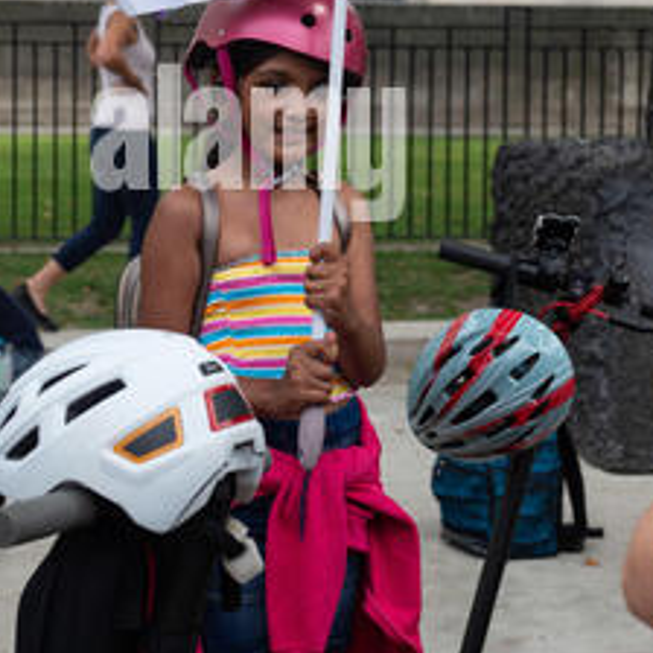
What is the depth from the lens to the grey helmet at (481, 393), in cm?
259.8
